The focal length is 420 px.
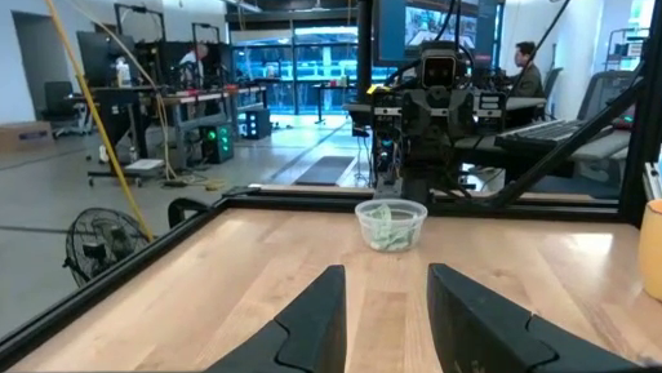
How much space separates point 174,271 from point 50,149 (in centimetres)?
608.8

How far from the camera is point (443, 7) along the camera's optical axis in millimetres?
1302

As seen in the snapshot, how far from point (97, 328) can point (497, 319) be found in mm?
465

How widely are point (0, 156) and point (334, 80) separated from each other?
176.54 inches

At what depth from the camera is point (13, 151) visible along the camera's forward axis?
17.969 feet

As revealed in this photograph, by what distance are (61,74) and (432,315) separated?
7.171 metres

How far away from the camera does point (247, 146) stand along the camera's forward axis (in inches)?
210.82

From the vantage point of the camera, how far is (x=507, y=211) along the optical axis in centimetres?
72.1

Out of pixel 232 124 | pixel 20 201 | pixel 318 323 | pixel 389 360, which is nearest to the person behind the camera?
pixel 318 323

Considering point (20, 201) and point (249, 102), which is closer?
point (20, 201)

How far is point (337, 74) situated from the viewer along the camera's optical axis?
528.5cm

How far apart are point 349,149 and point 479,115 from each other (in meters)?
4.539

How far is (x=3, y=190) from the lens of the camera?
4037mm

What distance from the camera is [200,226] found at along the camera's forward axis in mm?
720

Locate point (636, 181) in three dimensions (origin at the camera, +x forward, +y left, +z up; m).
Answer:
(0.663, -0.501, 0.009)

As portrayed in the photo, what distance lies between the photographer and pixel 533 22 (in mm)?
4630

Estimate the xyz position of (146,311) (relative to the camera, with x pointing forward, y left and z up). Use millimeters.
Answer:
(461, 204, -139)

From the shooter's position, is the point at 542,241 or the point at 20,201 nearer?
the point at 542,241

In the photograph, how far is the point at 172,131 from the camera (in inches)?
173.60

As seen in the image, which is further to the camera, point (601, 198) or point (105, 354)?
point (601, 198)

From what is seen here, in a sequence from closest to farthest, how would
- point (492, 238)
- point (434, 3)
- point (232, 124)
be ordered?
1. point (492, 238)
2. point (434, 3)
3. point (232, 124)

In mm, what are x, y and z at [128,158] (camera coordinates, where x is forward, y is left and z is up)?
(4463, 2127, 294)

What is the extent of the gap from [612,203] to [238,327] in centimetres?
68.5
